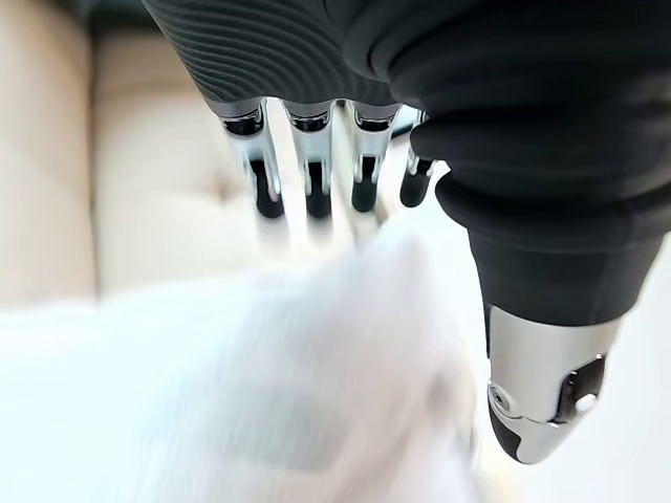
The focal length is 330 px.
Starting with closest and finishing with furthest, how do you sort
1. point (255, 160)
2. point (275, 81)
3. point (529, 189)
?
point (529, 189), point (275, 81), point (255, 160)

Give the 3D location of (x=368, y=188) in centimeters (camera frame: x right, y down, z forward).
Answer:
(1.3, -4.4, 17.6)

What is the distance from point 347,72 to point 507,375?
88 millimetres

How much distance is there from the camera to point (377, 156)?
157 millimetres

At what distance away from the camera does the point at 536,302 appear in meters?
0.064

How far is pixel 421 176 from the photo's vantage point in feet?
0.489

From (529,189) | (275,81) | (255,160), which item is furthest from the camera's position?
(255,160)

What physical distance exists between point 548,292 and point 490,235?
1.5 centimetres

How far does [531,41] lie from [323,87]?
5.8cm

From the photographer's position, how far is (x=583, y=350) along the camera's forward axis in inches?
2.70

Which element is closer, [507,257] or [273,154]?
[507,257]

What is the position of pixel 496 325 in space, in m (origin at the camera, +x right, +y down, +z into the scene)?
(0.037, 0.014, 0.080)

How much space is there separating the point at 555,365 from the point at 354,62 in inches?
3.10

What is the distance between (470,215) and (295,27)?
52mm

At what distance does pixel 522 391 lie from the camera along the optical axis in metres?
0.085

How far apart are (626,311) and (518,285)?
2.2 centimetres

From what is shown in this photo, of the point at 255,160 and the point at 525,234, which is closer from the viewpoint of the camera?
the point at 525,234

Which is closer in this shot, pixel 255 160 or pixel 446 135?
pixel 446 135

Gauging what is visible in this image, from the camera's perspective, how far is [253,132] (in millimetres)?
131

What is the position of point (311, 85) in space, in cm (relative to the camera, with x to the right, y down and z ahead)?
(-0.9, -5.0, 8.9)

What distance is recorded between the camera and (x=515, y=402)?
0.289 feet

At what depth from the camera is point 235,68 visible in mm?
82

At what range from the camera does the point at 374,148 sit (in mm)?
150
